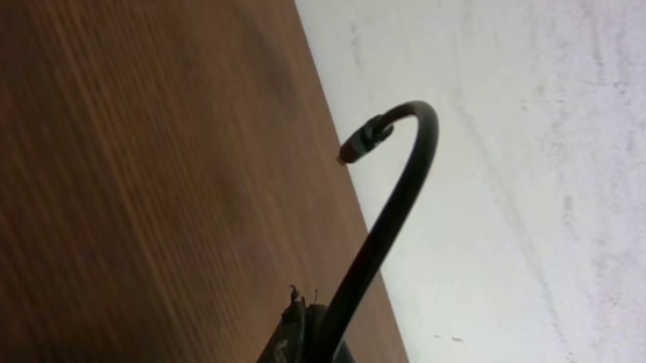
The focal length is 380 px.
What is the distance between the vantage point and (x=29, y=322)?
0.08 m

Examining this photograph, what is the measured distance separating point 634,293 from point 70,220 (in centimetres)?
24.9

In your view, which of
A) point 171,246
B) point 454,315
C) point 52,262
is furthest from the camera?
point 454,315

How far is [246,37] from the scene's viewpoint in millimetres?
173

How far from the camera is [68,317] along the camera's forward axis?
0.08 metres

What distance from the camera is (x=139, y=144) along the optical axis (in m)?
0.11

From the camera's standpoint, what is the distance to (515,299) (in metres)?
0.22

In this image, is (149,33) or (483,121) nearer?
(149,33)

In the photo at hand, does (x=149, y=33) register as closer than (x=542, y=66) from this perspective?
Yes

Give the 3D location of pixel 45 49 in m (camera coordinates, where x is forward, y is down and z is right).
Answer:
(0.092, -0.033, -0.069)

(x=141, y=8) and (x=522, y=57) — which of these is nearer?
(x=141, y=8)

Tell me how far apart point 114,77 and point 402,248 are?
7.30 inches

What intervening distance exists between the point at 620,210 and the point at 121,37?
226 millimetres

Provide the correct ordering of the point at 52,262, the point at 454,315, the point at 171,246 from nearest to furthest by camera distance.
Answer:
1. the point at 52,262
2. the point at 171,246
3. the point at 454,315

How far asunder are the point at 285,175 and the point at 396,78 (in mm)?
85

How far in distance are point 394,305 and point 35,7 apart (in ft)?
0.78

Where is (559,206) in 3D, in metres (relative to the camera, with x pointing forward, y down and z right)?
(0.196, 0.013, 0.122)

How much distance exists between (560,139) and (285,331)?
0.17m

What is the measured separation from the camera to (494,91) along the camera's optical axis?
0.631 feet

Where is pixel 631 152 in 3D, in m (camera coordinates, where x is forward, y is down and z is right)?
(0.178, -0.013, 0.143)

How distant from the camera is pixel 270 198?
16.1 cm

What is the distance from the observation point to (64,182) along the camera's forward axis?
89 millimetres

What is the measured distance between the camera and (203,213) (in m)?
0.12
